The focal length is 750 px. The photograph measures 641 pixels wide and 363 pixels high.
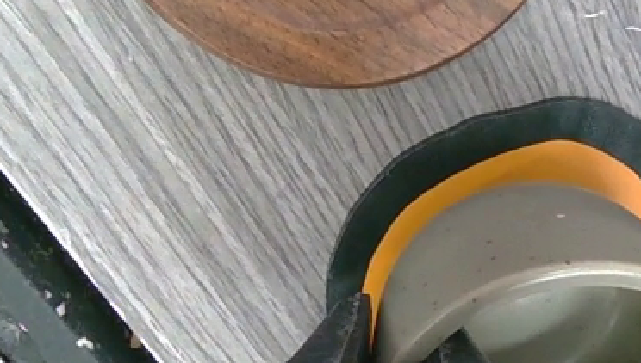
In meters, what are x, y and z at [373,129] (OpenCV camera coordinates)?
(0.011, -0.010, 0.154)

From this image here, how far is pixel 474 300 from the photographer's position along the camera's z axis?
110mm

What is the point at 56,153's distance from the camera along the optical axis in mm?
152

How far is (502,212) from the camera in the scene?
0.438 feet

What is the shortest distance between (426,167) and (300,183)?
0.026 meters

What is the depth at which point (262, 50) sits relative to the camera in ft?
0.458

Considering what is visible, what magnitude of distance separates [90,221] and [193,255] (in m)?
0.022

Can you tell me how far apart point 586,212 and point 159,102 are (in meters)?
0.083

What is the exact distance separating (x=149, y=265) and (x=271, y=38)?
0.185 feet

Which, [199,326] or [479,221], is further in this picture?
[199,326]

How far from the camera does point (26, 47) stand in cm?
14.4

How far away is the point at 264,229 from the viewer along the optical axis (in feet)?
0.526

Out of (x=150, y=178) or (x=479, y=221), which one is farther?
(x=150, y=178)

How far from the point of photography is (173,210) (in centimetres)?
15.8

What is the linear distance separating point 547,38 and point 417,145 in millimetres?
34

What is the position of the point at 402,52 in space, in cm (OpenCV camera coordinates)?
(1.6, -2.4, 14.1)

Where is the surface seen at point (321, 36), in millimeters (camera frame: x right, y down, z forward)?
(1, -26, 140)

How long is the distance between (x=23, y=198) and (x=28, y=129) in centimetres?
1.6

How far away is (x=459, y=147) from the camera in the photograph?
15.5 centimetres

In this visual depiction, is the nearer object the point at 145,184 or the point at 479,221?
the point at 479,221

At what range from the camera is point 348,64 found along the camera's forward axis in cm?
14.2
